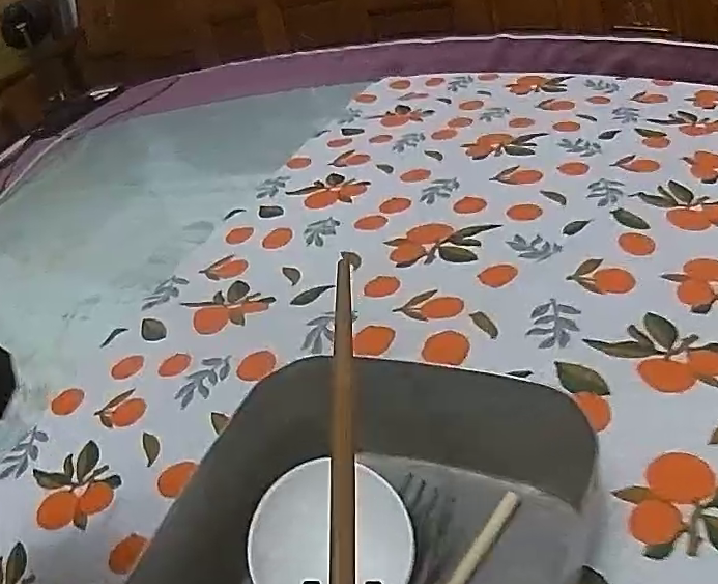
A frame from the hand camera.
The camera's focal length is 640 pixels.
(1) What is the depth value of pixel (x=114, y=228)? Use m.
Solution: 0.548 m.
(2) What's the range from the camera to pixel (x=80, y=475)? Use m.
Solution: 0.292 m.
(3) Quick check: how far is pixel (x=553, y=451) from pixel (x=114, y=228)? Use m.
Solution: 0.464 m.
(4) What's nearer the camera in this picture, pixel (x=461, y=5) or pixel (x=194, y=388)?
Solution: Pixel (x=194, y=388).
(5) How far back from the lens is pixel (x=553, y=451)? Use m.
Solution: 0.199 m.
